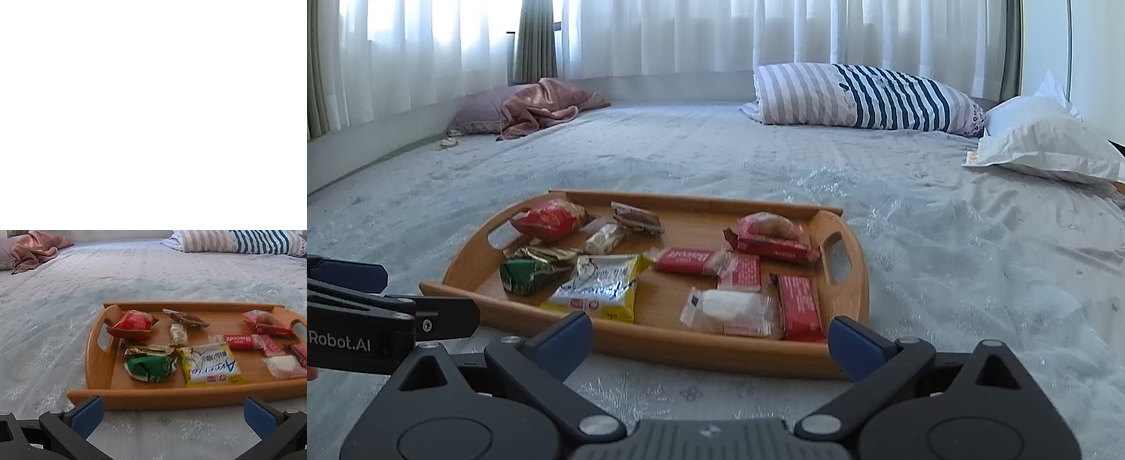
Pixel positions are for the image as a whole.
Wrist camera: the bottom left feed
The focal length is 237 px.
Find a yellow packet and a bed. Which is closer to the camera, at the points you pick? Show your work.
Yellow packet: at (211, 365), depth ≈ 29.3 cm
Bed: at (19, 337), depth ≈ 34.1 cm
Depths: 29.3 < 34.1
Answer: yellow packet
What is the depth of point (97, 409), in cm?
13.3
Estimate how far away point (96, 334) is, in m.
0.313
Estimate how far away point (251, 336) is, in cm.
36.0
